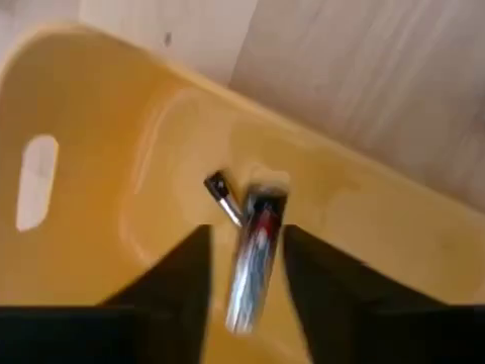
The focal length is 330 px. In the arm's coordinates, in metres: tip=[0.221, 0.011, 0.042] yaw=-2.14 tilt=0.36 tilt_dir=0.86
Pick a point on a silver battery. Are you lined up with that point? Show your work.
Silver battery: at (248, 288)
Where the gripper would land: (252, 235)
Gap right in the picture: about 0.001 m
Gap up in the picture: about -0.017 m
Picture right, in the arm's axes = (cos(yaw), sin(yaw)) = (cos(-2.14), sin(-2.14)) = (-0.539, -0.842)
Picture up, in the arm's axes = (-sin(yaw), cos(yaw)) = (0.842, -0.539)
Move = gap right * picture right + gap up * picture up = 0.001 * (-0.539, -0.842) + (-0.017) * (0.842, -0.539) = (-0.015, 0.008) m
Goal = tip + move = (0.221, 0.011) + (-0.015, 0.008) = (0.206, 0.019) m
Length of the move = sqrt((-0.015)^2 + 0.008^2) = 0.017 m
Lined up (within 0.02 m)? 0.017 < 0.02, so yes
